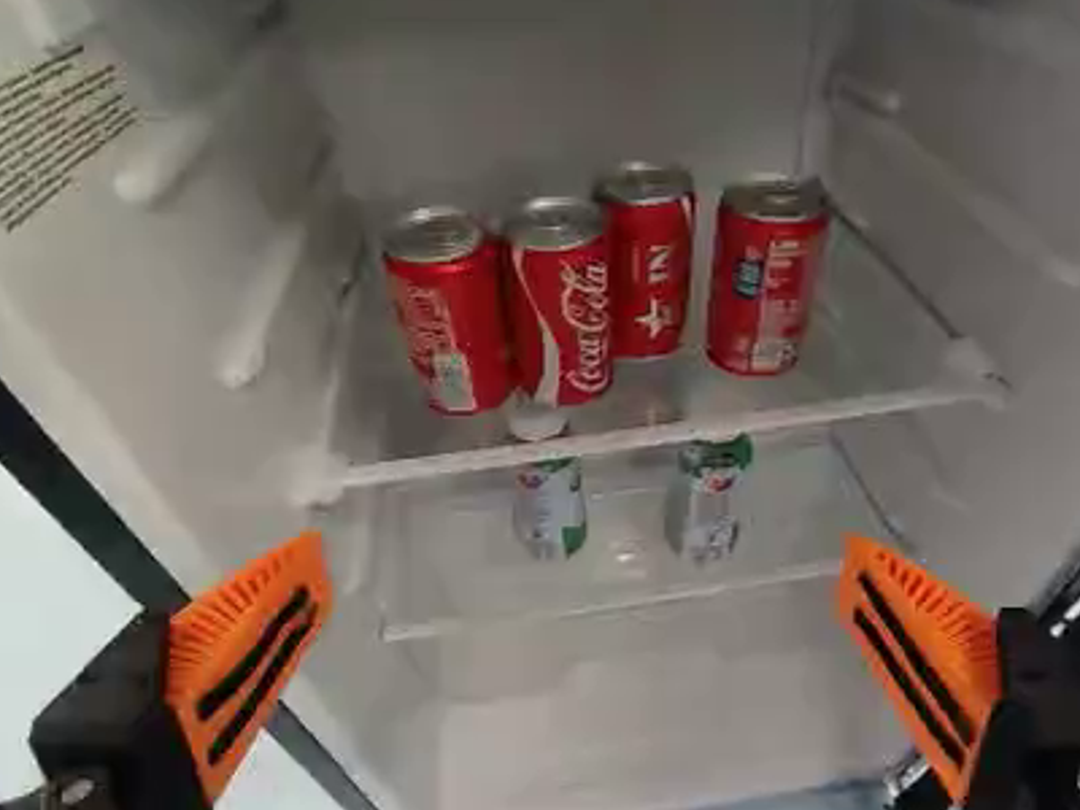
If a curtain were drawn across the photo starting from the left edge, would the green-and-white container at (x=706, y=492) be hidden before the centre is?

no

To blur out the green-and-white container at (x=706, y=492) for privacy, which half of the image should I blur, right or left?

right

